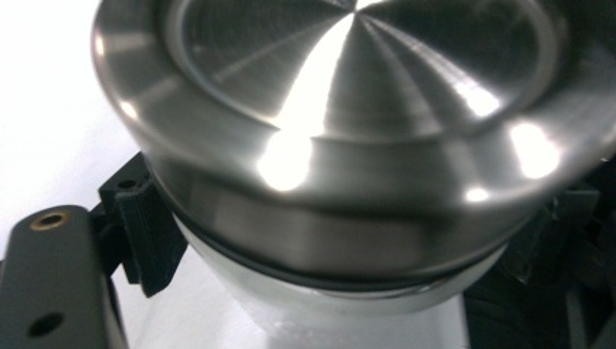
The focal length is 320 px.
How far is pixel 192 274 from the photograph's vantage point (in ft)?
0.676

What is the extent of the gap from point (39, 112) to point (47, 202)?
95 millimetres

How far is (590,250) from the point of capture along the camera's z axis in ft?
0.219

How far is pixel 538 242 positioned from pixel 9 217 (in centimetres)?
28.9

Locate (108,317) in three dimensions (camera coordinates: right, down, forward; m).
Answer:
(-0.033, 0.023, 0.051)

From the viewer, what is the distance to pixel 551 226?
71 millimetres

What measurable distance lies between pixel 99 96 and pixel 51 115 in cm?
4.0

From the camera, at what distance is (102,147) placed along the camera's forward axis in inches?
9.96

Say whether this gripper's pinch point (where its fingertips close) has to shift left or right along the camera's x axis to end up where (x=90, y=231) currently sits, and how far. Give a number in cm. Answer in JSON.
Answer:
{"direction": "left", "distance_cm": 5.1}

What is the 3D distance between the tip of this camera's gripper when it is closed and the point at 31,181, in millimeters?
239

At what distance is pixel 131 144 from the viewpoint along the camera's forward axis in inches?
10.18

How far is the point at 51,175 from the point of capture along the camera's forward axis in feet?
0.763

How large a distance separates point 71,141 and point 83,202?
2.45 inches

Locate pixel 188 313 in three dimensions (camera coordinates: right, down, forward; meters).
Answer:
(-0.074, 0.085, 0.192)

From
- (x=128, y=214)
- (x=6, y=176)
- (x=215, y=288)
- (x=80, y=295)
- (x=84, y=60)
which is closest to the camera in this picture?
(x=80, y=295)

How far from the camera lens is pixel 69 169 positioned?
23.7 cm

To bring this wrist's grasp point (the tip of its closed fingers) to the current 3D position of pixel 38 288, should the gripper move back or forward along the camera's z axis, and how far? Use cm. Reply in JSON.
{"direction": "back", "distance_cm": 5.4}

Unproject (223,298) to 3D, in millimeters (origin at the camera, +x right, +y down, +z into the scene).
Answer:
(-54, 79, 200)

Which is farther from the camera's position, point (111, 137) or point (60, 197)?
point (111, 137)

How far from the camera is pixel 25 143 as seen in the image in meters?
0.245

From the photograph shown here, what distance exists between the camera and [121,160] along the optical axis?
0.814 feet

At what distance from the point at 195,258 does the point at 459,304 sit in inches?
7.35

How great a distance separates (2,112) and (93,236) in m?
0.289

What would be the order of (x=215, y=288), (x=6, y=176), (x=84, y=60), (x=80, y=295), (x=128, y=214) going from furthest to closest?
(x=84, y=60)
(x=6, y=176)
(x=215, y=288)
(x=128, y=214)
(x=80, y=295)

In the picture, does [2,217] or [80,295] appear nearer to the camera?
[80,295]

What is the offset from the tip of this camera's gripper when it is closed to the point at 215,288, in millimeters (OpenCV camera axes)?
(-64, 78, 96)

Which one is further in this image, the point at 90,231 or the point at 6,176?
the point at 6,176
